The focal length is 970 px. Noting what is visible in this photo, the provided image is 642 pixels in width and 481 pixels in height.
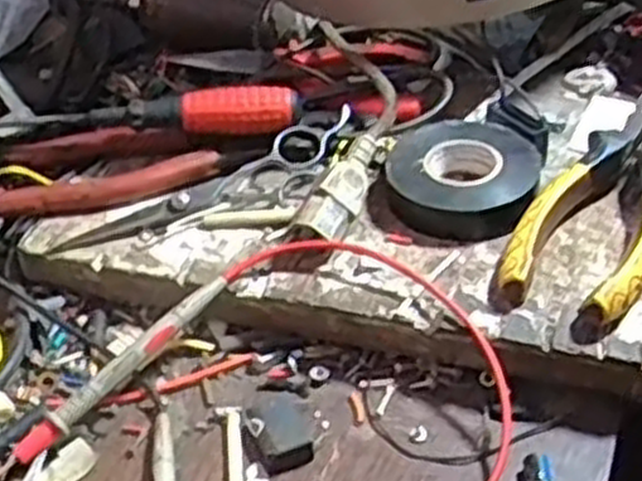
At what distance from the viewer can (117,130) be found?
0.508 meters

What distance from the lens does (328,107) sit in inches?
20.51

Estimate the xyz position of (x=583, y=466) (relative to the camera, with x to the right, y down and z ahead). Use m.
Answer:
(0.107, 0.092, 0.387)

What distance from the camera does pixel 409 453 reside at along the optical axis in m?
0.398

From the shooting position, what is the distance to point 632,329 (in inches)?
15.78

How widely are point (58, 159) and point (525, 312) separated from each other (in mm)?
257

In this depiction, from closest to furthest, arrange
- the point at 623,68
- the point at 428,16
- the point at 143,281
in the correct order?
the point at 143,281 < the point at 428,16 < the point at 623,68

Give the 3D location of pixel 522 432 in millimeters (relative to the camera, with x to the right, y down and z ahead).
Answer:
(86, 82, 406)

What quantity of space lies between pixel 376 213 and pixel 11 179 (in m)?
0.193

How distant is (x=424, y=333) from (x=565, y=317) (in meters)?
0.060

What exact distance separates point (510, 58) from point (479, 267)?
0.198m

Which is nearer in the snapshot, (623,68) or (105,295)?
(105,295)

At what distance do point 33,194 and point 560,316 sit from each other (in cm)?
25.8

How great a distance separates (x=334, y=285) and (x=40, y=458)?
143mm

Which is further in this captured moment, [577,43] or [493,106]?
[577,43]

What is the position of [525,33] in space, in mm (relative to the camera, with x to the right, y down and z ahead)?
(120, -122, 568)

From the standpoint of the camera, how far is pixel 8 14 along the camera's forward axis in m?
0.586

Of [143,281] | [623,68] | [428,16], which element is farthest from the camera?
[623,68]

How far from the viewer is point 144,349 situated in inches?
16.29

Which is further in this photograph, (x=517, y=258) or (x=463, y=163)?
(x=463, y=163)

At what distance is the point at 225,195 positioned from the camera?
477 mm

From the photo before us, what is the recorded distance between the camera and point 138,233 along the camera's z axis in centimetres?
46.7

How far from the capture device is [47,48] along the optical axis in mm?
622
